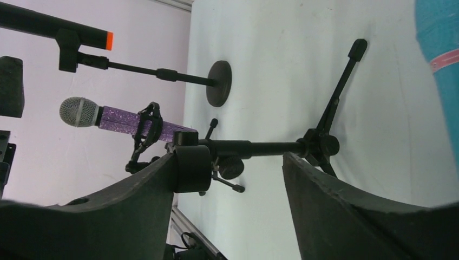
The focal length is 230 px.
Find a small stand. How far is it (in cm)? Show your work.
Location: (72, 58)
Edge pixels: (60, 52), (230, 86)
Size in pixels = sqrt((230 - 60)^2 + (86 - 52)^2) = 173 px
Real size ≈ 31.4 cm
Distance = focal length * real size / size in pixels = 230 * 31.4 / 173 = 41.7 cm
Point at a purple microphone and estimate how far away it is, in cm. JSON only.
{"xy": [82, 114], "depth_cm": 36.5}
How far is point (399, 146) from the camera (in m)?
0.217
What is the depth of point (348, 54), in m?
0.264
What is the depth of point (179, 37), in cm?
84.0
